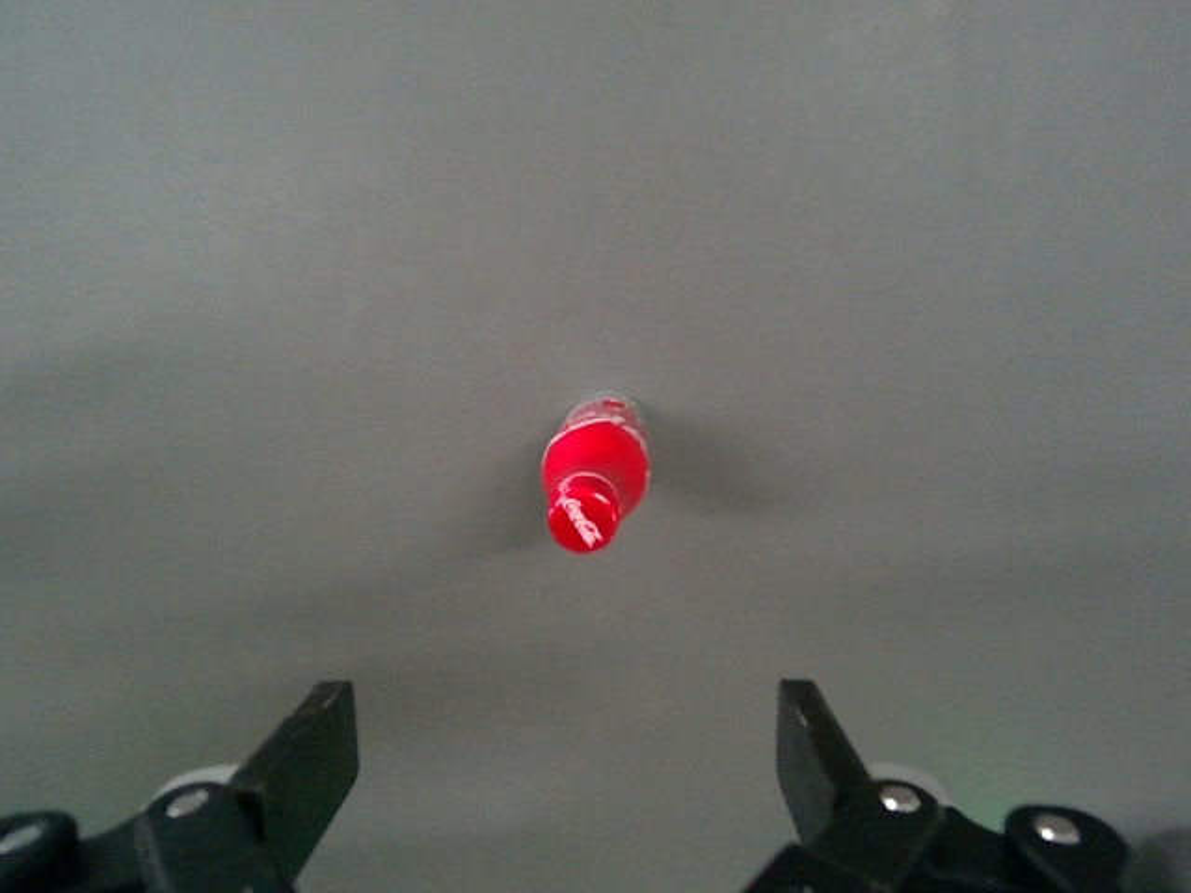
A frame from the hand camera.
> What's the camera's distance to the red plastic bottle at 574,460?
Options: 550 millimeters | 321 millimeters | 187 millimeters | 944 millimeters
321 millimeters
